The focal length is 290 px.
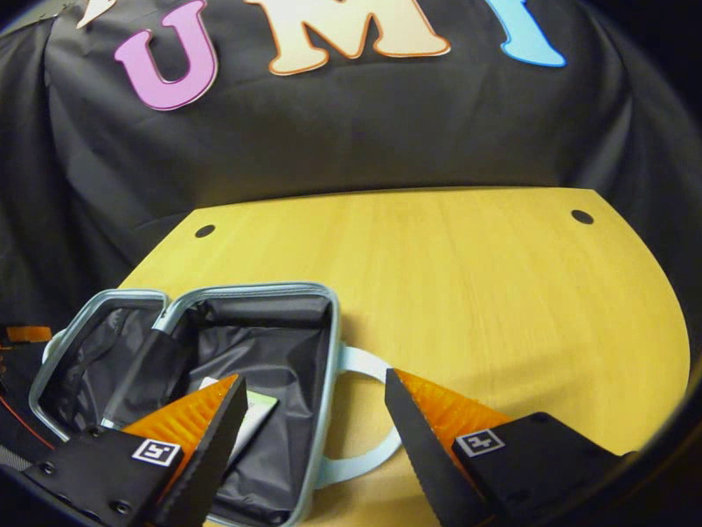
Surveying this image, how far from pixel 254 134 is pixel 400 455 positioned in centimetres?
66.9

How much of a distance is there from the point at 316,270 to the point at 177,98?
539 mm

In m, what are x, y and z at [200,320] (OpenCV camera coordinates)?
(-0.230, 0.104, 0.380)

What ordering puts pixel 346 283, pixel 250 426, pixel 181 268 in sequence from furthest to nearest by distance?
pixel 181 268
pixel 346 283
pixel 250 426

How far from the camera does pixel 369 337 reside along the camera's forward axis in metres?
0.352

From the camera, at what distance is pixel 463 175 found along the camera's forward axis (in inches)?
22.83

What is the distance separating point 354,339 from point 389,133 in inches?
17.96

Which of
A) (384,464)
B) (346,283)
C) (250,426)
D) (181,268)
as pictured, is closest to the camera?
(384,464)

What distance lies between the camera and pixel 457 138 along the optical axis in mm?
517

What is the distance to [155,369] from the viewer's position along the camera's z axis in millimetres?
275

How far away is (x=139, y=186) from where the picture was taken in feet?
1.954

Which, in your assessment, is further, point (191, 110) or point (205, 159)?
point (205, 159)

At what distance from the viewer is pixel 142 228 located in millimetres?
699

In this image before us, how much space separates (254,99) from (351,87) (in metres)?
0.201

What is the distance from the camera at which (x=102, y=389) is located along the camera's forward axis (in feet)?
0.899

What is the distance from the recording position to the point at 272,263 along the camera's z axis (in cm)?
50.1

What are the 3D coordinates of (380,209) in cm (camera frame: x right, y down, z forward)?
(6.6, -13.0, 58.8)

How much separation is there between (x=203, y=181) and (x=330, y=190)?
32.5 centimetres

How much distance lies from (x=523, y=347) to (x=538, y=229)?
0.298 metres

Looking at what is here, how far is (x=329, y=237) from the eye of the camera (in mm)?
533

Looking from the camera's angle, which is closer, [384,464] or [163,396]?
[384,464]

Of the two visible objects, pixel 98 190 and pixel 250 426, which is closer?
pixel 250 426

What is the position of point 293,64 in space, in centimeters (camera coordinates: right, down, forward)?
(-9.4, -44.4, 40.9)
